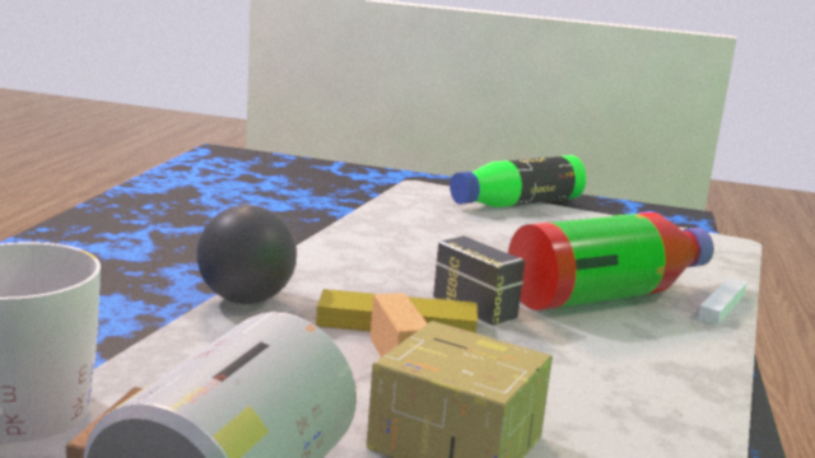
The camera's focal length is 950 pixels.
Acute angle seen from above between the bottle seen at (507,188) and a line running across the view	33 deg
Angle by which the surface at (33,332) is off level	87 deg
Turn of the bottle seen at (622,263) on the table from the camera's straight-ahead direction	60 deg
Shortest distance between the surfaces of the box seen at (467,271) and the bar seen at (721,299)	134 mm
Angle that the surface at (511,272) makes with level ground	90 deg
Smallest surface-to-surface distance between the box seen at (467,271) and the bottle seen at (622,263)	18 mm
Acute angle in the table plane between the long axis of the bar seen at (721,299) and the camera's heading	31 deg
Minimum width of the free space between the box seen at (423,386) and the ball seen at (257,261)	138 mm
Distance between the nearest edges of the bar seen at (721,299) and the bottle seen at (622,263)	18 mm
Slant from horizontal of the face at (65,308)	88 deg
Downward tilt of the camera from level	18 deg
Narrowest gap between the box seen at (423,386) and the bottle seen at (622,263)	148 mm
